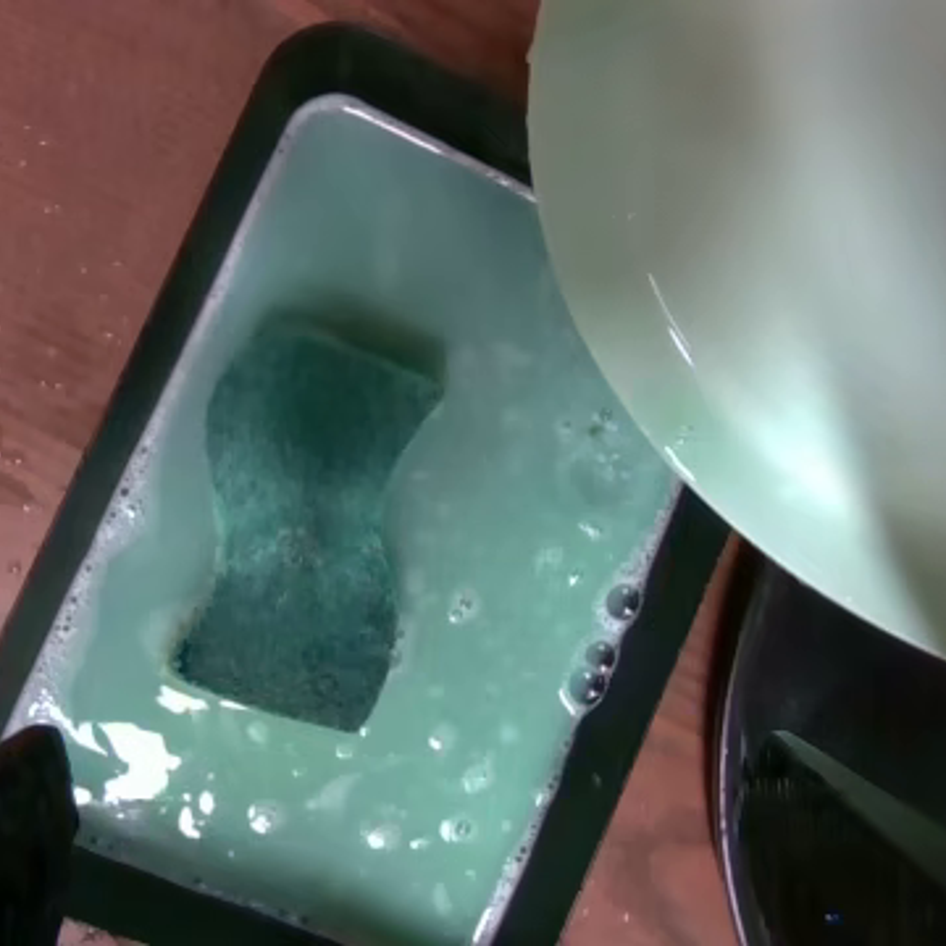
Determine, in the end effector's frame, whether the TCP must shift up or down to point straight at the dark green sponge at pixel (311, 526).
It's down.
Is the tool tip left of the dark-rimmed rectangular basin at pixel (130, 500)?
No
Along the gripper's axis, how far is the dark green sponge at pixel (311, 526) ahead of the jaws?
6.8 inches in the pointing direction.
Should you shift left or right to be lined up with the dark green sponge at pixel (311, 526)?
The answer is left.
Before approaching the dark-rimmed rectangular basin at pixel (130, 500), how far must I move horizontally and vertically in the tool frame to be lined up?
You'd move 3.4 inches left and 2.1 inches down.
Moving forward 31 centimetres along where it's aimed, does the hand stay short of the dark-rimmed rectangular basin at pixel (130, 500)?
No
